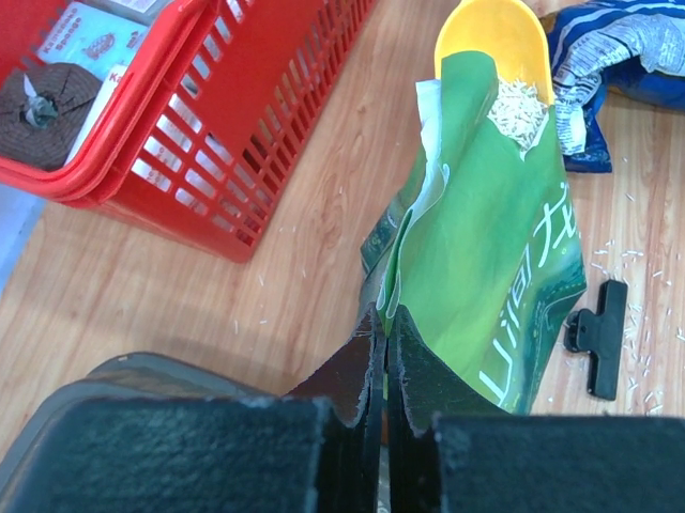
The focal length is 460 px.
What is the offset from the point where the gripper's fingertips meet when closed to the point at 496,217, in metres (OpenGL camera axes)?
(0.050, 0.035, -0.038)

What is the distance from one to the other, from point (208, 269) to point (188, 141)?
0.184 meters

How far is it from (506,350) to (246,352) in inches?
11.48

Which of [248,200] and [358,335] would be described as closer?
[358,335]

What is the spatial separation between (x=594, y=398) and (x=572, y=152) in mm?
206

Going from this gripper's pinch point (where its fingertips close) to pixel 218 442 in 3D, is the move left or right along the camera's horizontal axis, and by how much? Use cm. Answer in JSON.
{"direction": "left", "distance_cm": 2.3}

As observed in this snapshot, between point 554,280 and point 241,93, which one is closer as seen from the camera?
point 554,280

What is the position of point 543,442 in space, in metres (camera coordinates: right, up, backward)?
(0.014, -0.013, -0.030)

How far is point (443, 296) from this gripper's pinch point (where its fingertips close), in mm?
30

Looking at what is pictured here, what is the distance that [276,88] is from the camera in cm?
40.3

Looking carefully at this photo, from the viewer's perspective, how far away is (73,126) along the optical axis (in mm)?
425

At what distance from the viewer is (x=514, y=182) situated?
0.646 ft

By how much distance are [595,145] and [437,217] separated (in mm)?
287

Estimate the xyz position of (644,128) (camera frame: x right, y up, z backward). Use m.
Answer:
(0.296, 0.126, -0.423)

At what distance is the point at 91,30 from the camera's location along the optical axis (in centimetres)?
47.4

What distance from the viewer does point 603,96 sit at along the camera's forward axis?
1.194 feet

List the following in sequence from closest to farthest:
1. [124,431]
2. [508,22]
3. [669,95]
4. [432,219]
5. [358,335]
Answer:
[124,431] → [358,335] → [432,219] → [508,22] → [669,95]

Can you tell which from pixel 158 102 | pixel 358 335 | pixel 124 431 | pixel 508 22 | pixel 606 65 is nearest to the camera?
pixel 124 431

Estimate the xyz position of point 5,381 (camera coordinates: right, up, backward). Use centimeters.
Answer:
(-33.6, -12.6, -49.7)

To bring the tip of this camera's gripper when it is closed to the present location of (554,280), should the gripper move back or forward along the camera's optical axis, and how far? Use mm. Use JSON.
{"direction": "forward", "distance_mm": 100}

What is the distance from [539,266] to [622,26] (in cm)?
25.1

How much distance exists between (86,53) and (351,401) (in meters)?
0.510

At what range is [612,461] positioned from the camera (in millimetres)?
29

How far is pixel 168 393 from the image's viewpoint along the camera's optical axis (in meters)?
0.345

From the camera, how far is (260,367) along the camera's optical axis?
0.437 meters

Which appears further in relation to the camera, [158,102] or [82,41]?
[82,41]

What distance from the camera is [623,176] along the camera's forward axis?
0.412m
